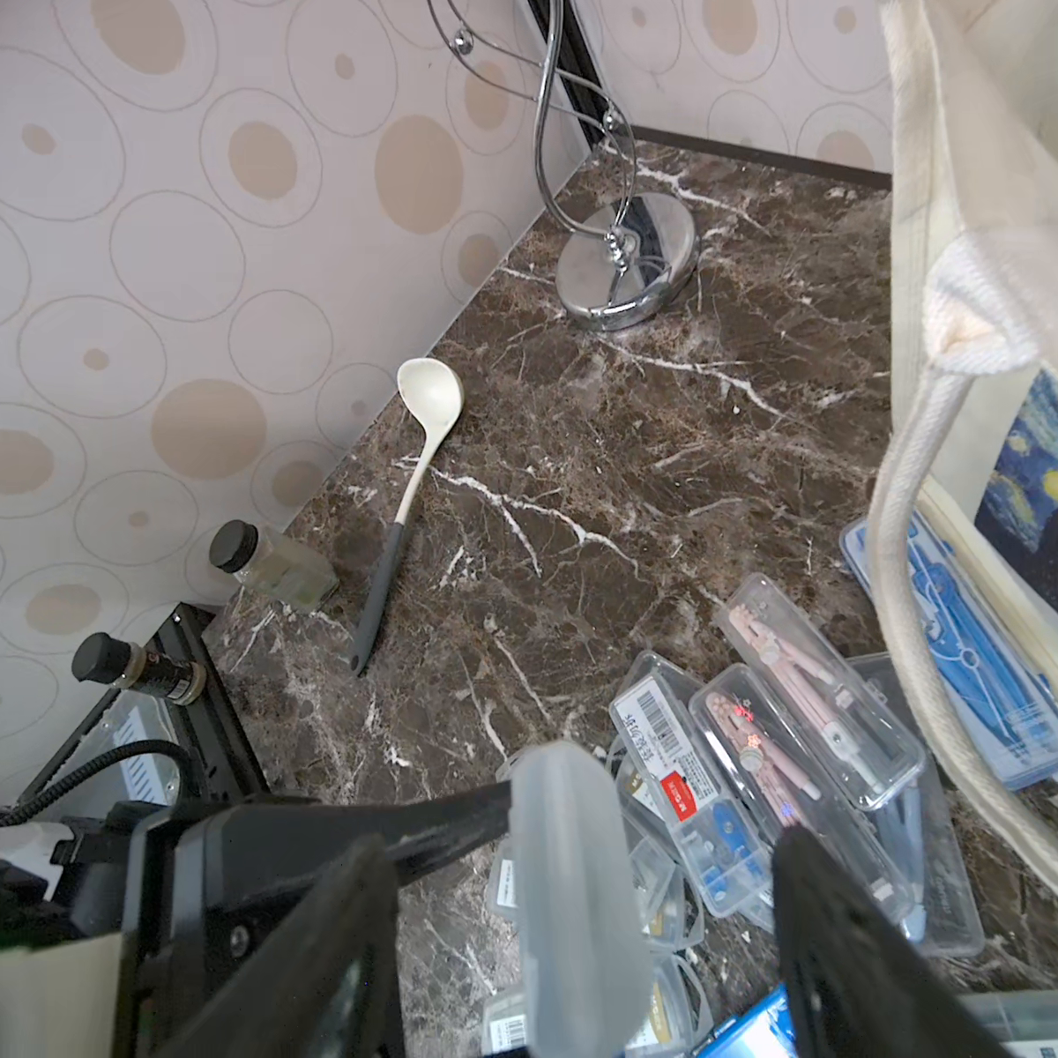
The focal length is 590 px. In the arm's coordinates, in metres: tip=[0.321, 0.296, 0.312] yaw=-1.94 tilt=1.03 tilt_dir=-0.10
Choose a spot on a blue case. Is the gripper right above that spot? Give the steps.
Blue case: at (1026, 736)
Going straight down, the gripper lands at: (583, 862)
Offset right in the picture ~ 0.125 m
Offset up in the picture ~ 0.060 m
Picture right, in the arm's axes = (cos(yaw), sin(yaw)) = (cos(-1.94), sin(-1.94)) = (-0.361, -0.933)
Picture up, in the arm's axes = (-sin(yaw), cos(yaw)) = (0.933, -0.361)
Move = offset right * picture right + offset up * picture up = 0.125 * (-0.361, -0.933) + 0.060 * (0.933, -0.361) = (0.011, -0.138) m
New position = tip + move = (0.321, 0.296) + (0.011, -0.138) = (0.332, 0.158) m
Length of the move = sqrt(0.011**2 + (-0.138)**2) = 0.138 m
Lined up (within 0.02 m)? 0.138 >= 0.02, so no
